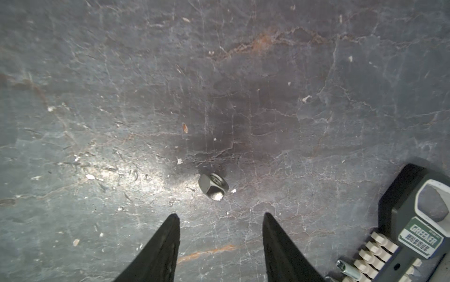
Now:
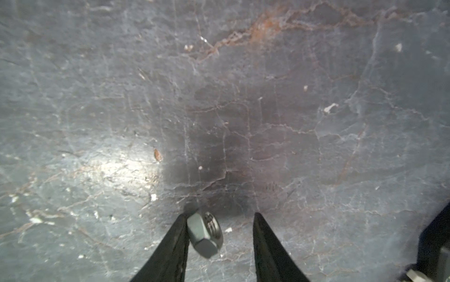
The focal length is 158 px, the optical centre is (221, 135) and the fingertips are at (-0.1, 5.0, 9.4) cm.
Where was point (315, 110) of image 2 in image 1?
[296, 99]
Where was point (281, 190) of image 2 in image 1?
[273, 160]
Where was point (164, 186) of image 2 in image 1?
[188, 153]
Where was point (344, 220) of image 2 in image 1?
[320, 186]
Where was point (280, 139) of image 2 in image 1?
[272, 120]
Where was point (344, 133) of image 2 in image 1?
[317, 117]
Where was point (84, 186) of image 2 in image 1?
[129, 150]
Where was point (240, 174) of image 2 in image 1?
[243, 145]
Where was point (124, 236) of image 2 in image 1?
[154, 193]
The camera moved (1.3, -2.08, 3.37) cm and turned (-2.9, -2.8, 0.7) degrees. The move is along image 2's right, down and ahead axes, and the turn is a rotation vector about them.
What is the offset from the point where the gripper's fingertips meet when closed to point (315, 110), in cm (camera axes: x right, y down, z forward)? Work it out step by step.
In image 1: (296, 99)
Lens distortion: small, but non-square pixels can throw off triangulation
Estimated depth ~ 9.1 cm
Right of the camera = (x - centre x) * depth / focal length = (315 - 221) * 9.1 / 158 = 5.4 cm
Down from the camera = (y - centre y) * depth / focal length = (110 - 135) * 9.1 / 158 = -1.4 cm
From the fingertips = (right, down, depth) - fingertips = (5.4, -1.4, 9.1) - (-0.1, 5.0, 9.4) = (5.5, -6.4, -0.3) cm
Would the fingertips close on that exact spot? no
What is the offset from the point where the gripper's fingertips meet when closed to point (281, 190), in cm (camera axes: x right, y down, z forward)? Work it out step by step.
In image 1: (273, 160)
Lens distortion: small
Corrected for the turn = (273, 160) rotated by (2.9, 2.8, -0.7) degrees = (282, 152)
Shift in y = 152 - 190 = -38 px
Pixels from centre = 152 - 135 = 17 px
Depth = (focal length * move down - pixels from centre * move ahead) / shift = (158 * (-2.08) - 17 * 3.37) / (-38) = (-328.64 - 57.29) / (-38) = -385.93 / (-38) = 10.2 cm
Right of the camera ~ 3.9 cm
Down from the camera ~ 3.4 cm
From the fingertips = (right, down, depth) - fingertips = (3.9, 3.4, 10.2) - (-0.1, 5.0, 9.4) = (4.0, -1.6, 0.8) cm
Would the fingertips close on that exact spot? maybe
